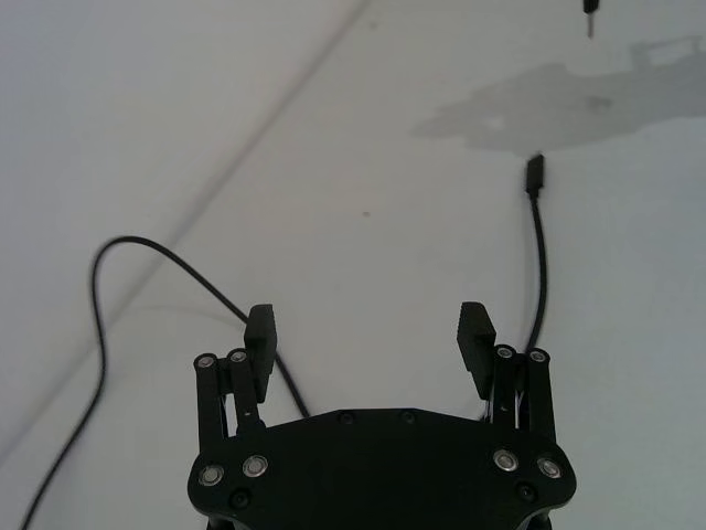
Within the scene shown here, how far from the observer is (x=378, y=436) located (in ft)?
0.342

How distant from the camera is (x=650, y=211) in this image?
0.271m

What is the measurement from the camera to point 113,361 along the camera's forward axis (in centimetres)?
34.4

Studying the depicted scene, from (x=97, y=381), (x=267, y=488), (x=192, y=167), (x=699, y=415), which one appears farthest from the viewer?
(x=192, y=167)

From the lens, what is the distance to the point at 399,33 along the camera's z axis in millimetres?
496

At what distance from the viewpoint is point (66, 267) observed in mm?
349

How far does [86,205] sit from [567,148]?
382 mm

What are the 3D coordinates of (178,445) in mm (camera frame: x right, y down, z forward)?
(-112, 115, 278)

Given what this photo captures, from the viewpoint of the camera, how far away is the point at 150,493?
0.264m

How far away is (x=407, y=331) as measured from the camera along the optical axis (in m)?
0.267

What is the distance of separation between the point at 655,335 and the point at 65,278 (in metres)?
0.413

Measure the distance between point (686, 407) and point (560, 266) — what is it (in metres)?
0.095

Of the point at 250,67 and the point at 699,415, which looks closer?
the point at 699,415

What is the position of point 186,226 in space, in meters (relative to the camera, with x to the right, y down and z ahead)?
(-0.161, -0.039, 0.422)

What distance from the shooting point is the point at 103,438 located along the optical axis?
0.994ft

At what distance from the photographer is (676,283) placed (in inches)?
9.45

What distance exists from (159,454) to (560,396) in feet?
0.804

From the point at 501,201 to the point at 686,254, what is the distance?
4.44 inches

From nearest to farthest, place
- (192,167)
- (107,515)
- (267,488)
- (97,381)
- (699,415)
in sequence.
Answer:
(267,488) → (699,415) → (107,515) → (97,381) → (192,167)

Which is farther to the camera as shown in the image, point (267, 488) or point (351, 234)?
point (351, 234)

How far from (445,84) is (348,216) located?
0.573 ft

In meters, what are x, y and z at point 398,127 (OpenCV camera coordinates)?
(0.043, -0.127, 0.395)

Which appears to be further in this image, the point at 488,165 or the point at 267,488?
the point at 488,165
